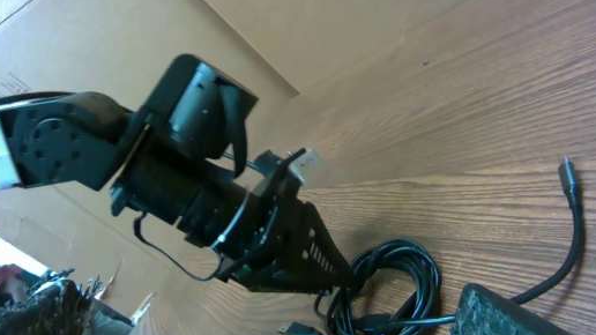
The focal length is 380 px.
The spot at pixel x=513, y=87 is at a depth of 389 mm.
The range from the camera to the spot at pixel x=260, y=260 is 289 mm.
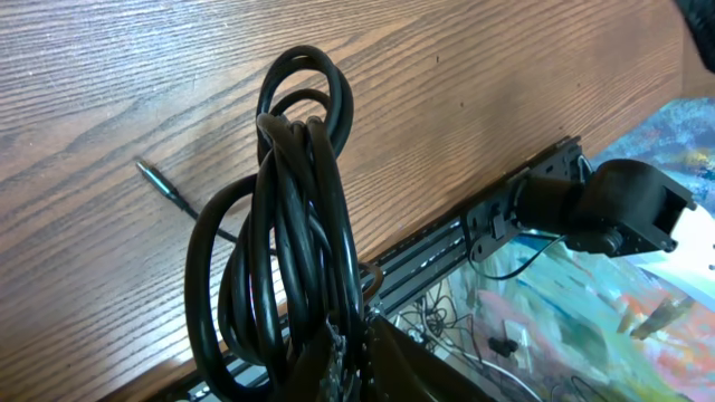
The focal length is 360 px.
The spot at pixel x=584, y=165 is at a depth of 514 mm.
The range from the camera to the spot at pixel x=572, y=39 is 492 mm.
